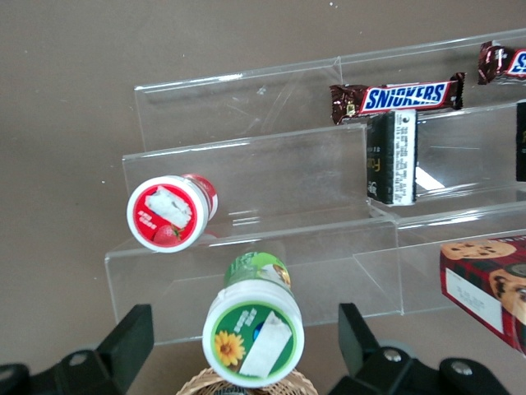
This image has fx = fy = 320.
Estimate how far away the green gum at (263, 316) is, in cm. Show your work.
True size ≈ 5.3 cm
Opposite edges: (202, 332), (299, 308)
Size in the image = √((299 - 202)² + (332 - 308)²) = 100 px
Depth = focal length × true size / size in the image = 320 × 5.3 / 100 = 17.0 cm
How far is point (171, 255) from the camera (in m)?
0.251
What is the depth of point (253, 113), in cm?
38.2
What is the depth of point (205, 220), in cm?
23.1
